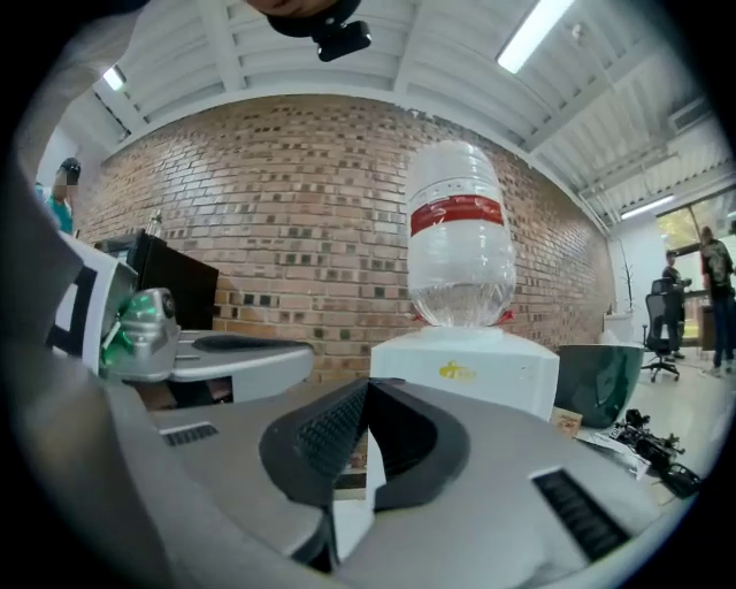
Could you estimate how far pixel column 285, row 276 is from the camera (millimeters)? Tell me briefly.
About 676 millimetres.

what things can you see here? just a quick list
water dispenser with bottle, brick wall, bin, office chair, people

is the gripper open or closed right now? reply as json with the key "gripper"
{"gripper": "closed"}

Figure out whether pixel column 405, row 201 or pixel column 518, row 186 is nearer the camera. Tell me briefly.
That would be pixel column 405, row 201.

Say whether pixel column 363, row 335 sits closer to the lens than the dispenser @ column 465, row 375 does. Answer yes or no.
no

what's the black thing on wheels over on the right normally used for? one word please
sitting

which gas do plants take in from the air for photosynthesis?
carbon dioxide

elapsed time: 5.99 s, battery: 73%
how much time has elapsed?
the elapsed time is 5.99 s.

